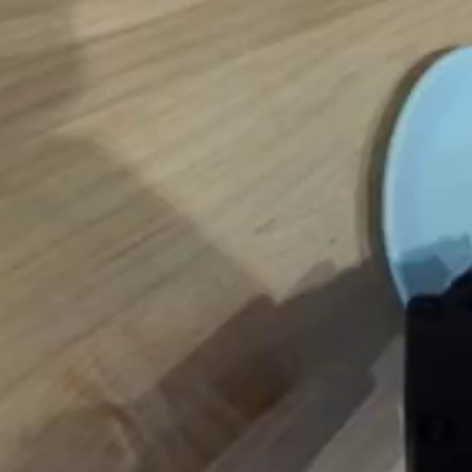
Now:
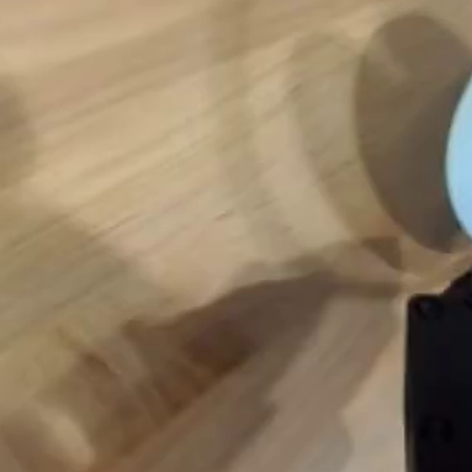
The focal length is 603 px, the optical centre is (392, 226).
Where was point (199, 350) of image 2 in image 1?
[232, 388]
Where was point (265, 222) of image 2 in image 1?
[309, 235]
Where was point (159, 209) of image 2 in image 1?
[190, 221]
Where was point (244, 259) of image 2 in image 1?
[284, 278]
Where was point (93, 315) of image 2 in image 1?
[110, 353]
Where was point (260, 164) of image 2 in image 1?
[305, 166]
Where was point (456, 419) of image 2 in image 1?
on the gripper
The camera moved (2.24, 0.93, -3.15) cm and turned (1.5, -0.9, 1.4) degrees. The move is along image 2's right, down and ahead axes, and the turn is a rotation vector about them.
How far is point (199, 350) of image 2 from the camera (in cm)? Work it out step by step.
Same point in image 1: (232, 388)
Lens distortion: small
Corrected for the turn = (232, 388) rotated by (-1.5, 0.9, -1.4) degrees = (245, 408)
Parallax in y = 408 - 350 = 58 px
Pixels from centre = 408 - 226 = 182 px
Depth = (focal length * move down - pixels from centre * move ahead) / parallax = (603 * 0.93 - 182 * (-3.15)) / 58 = (560.79 - (-573.3)) / 58 = 1134.09 / 58 = 19.6 cm
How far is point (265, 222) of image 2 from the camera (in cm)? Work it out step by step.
Same point in image 1: (309, 235)
Lens distortion: small
Corrected for the turn = (309, 235) rotated by (-1.5, 0.9, -1.4) degrees = (319, 253)
Parallax in x = 319 - 265 = 54 px
Pixels from centre = 319 - 392 = -73 px
Depth = (focal length * move right - pixels from centre * move ahead) / parallax = (603 * 2.24 - (-73) * (-3.15)) / 54 = (1350.72 - 229.95) / 54 = 1120.77 / 54 = 20.8 cm
